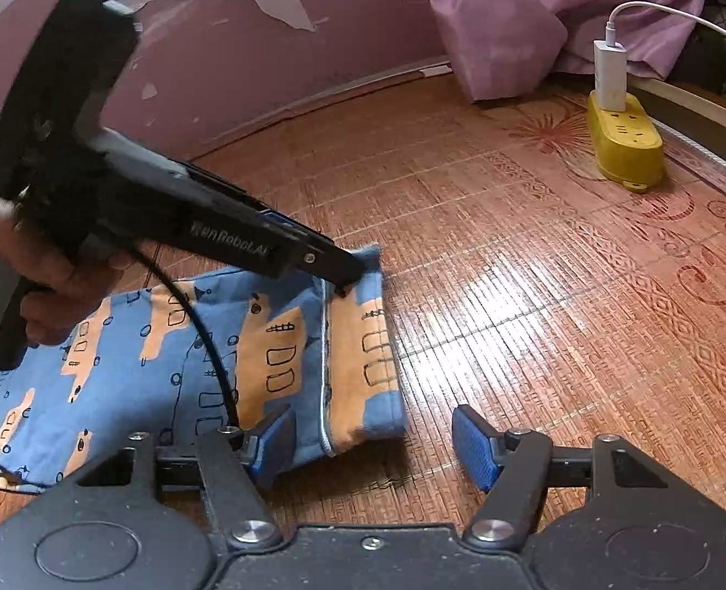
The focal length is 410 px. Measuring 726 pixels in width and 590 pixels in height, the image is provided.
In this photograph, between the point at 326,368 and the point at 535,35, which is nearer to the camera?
the point at 326,368

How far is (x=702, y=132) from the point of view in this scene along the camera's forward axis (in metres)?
0.270

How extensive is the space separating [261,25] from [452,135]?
37.9cm

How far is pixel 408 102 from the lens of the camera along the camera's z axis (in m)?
0.471

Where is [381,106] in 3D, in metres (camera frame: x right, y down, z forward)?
(0.022, -0.242, 0.483)

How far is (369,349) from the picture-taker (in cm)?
18.0

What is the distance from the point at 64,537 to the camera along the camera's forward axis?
41mm

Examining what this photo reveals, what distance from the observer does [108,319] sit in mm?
270

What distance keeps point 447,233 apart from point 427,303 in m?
0.063

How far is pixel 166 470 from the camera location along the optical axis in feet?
0.263

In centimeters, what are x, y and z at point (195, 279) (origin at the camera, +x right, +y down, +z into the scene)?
(-11.2, -1.1, 25.5)

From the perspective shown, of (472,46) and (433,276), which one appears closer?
(433,276)

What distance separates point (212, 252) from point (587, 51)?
48.8 centimetres

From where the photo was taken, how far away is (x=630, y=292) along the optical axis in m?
0.183

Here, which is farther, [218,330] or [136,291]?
[136,291]

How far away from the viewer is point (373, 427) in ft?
0.487

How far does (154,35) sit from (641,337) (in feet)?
2.281

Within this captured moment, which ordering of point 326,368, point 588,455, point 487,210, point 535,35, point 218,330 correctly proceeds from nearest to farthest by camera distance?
1. point 588,455
2. point 326,368
3. point 218,330
4. point 487,210
5. point 535,35

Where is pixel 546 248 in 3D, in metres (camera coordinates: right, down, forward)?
(0.109, -0.029, 0.224)

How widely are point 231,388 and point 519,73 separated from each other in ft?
1.422

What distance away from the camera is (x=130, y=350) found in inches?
9.42

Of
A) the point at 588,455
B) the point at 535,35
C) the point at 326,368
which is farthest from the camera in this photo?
the point at 535,35

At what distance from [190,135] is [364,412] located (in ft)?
1.981
